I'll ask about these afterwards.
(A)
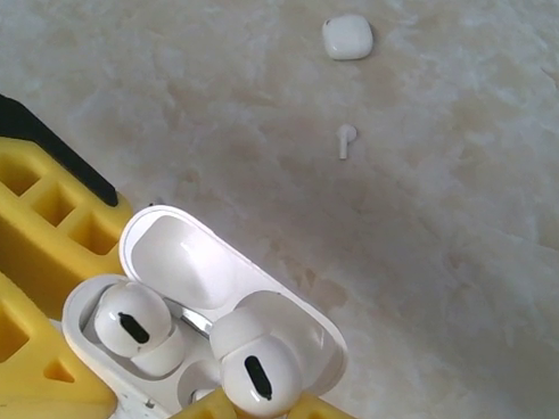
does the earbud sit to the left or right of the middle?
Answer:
left
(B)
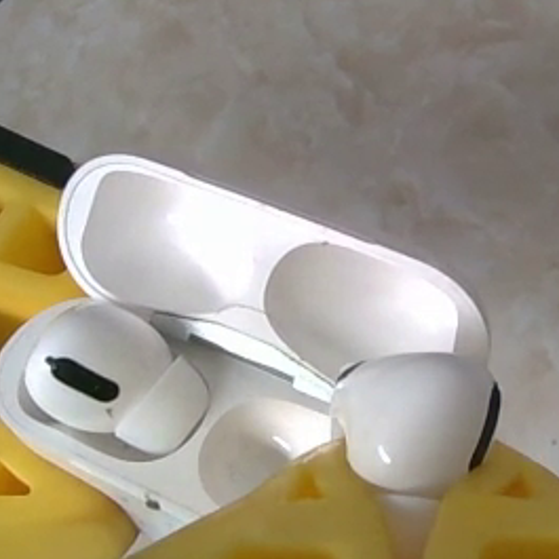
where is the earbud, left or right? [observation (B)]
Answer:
right
